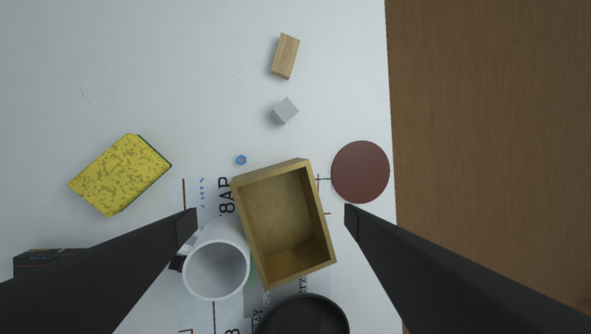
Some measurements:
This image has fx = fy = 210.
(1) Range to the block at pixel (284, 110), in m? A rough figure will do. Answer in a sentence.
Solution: The distance from the camera to the block at pixel (284, 110) is 0.27 meters.
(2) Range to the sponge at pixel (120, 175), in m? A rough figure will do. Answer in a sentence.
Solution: The distance from the camera to the sponge at pixel (120, 175) is 0.24 meters.
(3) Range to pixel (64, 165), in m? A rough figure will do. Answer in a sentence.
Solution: The distance from the camera to pixel (64, 165) is 0.25 meters.
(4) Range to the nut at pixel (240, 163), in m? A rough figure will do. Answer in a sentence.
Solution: The distance from the camera to the nut at pixel (240, 163) is 0.28 meters.
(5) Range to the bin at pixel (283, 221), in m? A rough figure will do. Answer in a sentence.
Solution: The distance from the camera to the bin at pixel (283, 221) is 0.31 meters.
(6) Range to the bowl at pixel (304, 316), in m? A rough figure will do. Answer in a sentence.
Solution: The distance from the camera to the bowl at pixel (304, 316) is 0.32 meters.
